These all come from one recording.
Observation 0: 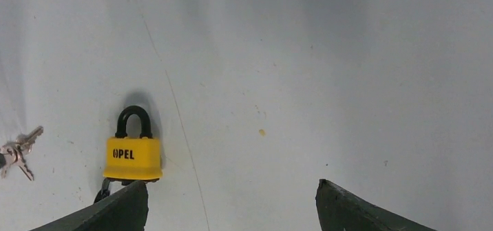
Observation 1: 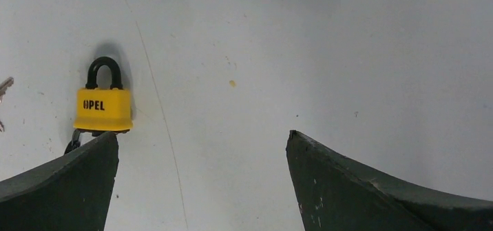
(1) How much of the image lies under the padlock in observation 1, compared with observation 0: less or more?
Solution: more
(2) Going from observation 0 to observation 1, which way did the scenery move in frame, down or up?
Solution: up
